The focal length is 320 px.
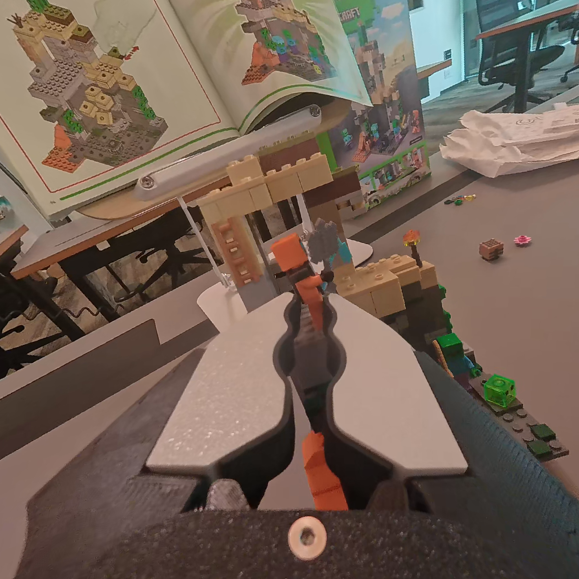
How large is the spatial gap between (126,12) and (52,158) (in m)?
0.148

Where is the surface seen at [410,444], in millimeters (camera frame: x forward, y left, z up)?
(63, -26, -34)

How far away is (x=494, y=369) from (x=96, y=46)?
1.407ft

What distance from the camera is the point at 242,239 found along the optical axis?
0.502 ft

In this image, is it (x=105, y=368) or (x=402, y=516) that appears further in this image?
(x=105, y=368)

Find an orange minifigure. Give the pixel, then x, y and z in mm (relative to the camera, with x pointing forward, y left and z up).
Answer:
(290, 255), at (138, -1, 13)

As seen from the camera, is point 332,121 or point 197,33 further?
point 332,121

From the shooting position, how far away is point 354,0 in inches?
17.79

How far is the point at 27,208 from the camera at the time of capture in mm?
3805

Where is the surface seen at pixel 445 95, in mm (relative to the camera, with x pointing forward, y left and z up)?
(4991, -2415, 2912)

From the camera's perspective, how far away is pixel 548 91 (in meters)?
3.255

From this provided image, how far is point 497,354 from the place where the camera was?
22.3 cm

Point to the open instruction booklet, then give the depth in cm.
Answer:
(99, 78), 31.7 cm

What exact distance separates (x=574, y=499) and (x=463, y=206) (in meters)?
0.389

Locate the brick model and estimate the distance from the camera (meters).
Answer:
(385, 290), 0.166 meters

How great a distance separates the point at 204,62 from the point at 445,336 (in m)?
0.343

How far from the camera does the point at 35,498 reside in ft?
0.810

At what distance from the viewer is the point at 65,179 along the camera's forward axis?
1.011ft

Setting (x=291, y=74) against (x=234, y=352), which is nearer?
(x=234, y=352)

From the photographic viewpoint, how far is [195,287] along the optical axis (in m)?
0.525
